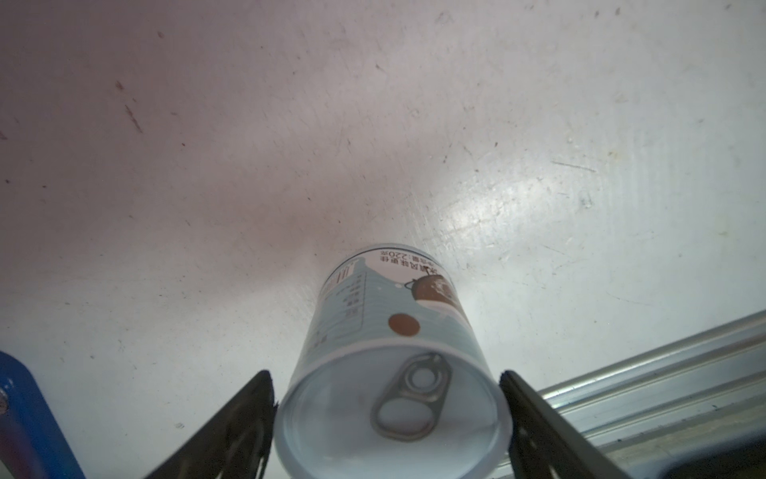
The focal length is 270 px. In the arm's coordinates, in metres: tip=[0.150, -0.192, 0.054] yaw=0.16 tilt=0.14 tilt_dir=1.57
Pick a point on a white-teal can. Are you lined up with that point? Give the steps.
White-teal can: pixel (389, 331)
Where the gripper would land: (380, 306)
Offset right in the image ~ 0.002 m
Offset up in the image ~ 0.026 m, ignoring height (the point only appears below the landing spot because of the viewpoint)
Image right, in the arm's axes = (cos(yaw), sin(yaw)) = (cos(0.16), sin(0.16)) = (0.987, 0.159)
Image up, in the arm's axes = (-sin(yaw), cos(yaw)) = (-0.159, 0.987)
Move = offset right * image right + offset up * image up = 0.002 * (0.987, 0.159) + 0.026 * (-0.159, 0.987) = (-0.002, 0.026) m
New position = tip + move = (0.150, -0.192) + (-0.002, 0.026) = (0.148, -0.166) m
Distance to move = sqrt((-0.002)**2 + 0.026**2) = 0.026 m
Lined up (within 0.02 m)? 0.026 >= 0.02, so no
